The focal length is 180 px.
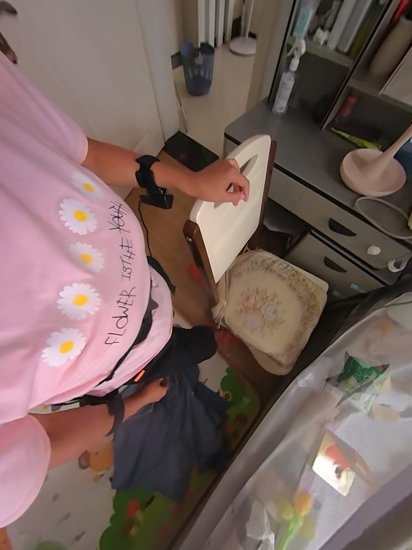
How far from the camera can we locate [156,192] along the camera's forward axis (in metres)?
0.378

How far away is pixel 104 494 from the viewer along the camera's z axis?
0.907 metres

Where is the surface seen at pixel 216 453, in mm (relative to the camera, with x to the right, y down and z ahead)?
(58, 949, 950)

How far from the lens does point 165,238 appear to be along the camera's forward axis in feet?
4.676

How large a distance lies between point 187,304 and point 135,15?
5.804 ft

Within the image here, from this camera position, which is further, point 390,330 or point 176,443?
point 176,443

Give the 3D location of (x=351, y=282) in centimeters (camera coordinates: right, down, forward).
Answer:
(64.1, 3.3, 78.4)

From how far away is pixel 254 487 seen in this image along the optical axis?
1.931 ft

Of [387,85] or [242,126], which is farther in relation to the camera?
[242,126]

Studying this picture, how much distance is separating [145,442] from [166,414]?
0.171m

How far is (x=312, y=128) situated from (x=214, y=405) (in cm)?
141.6

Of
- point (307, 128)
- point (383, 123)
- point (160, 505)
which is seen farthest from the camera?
point (160, 505)

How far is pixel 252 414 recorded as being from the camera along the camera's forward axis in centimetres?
100.8

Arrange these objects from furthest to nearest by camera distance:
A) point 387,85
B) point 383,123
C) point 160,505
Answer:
point 160,505, point 383,123, point 387,85

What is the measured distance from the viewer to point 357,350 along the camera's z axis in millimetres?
633

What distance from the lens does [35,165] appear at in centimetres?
15.8

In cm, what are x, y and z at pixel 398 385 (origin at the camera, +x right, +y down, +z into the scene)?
(68.9, 39.5, 63.8)

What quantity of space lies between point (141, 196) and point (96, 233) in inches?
9.48

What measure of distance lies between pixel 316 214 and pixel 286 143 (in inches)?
15.79

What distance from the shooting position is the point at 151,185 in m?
0.366

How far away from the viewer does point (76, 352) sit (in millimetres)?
167

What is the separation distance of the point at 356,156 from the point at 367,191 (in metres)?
0.143

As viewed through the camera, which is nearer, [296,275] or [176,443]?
[296,275]
